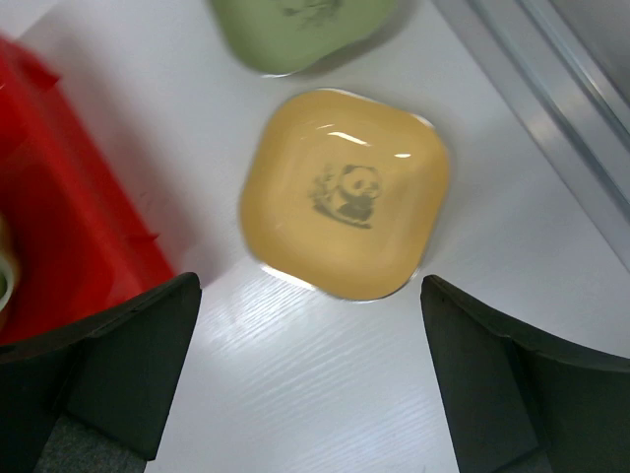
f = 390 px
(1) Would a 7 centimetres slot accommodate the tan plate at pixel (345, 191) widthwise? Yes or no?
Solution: No
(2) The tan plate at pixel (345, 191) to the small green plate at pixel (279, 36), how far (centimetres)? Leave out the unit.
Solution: 14.4
